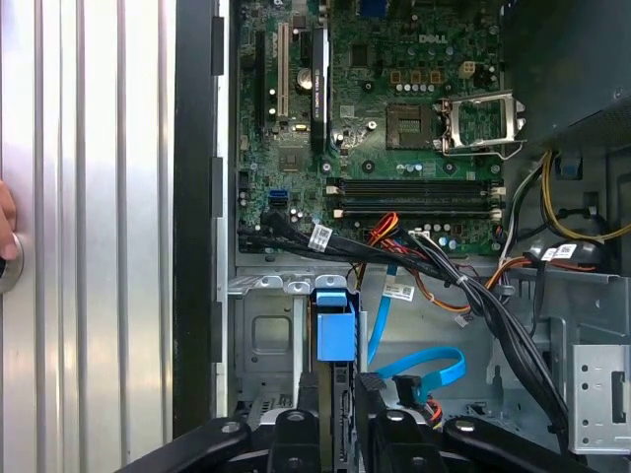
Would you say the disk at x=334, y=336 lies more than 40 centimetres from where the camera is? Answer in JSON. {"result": false}
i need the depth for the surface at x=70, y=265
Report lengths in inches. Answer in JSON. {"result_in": 14.7}
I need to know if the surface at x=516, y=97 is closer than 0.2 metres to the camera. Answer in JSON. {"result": false}
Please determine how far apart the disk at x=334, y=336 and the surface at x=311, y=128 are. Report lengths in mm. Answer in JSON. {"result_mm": 159}
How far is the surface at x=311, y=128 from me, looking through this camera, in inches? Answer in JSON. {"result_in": 11.6}
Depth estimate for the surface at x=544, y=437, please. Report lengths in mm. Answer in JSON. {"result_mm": 306}
